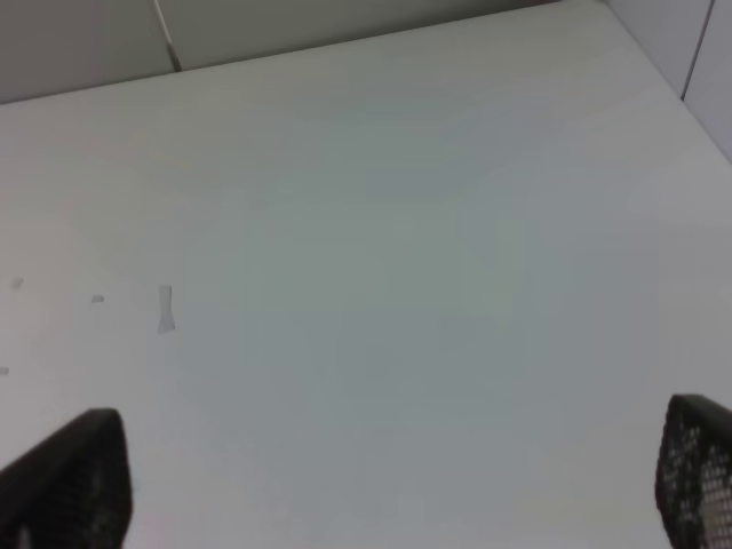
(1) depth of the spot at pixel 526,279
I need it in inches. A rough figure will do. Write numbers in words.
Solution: eighteen inches
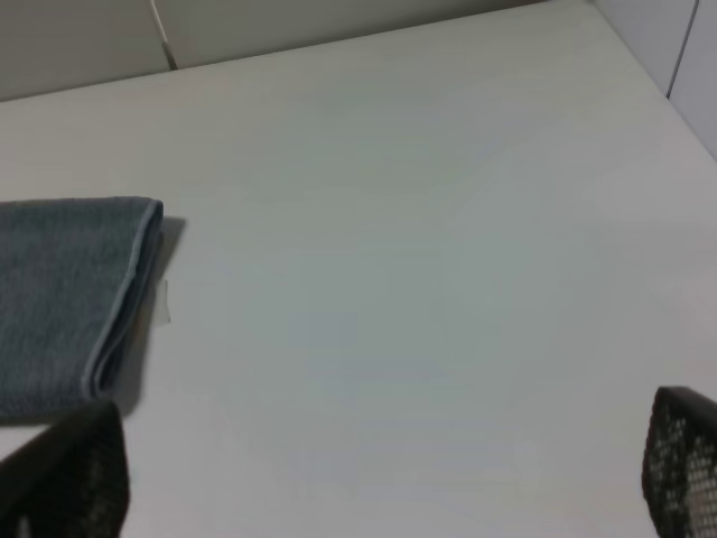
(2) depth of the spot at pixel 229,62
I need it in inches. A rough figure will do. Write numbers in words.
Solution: twenty-six inches
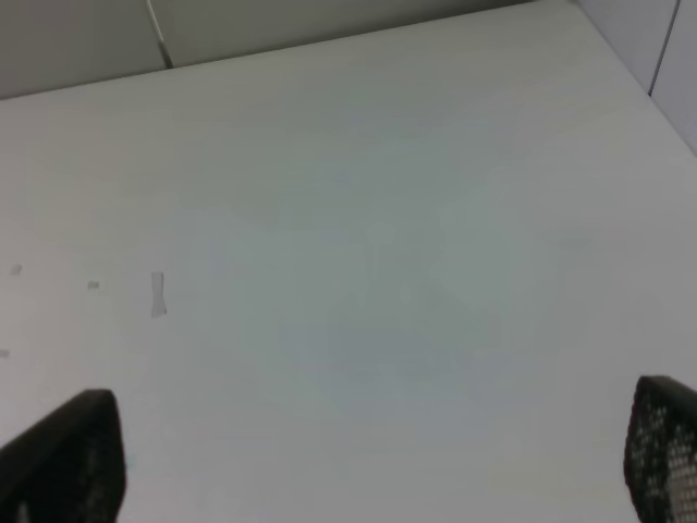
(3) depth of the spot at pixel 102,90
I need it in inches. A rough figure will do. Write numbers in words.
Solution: twenty-five inches
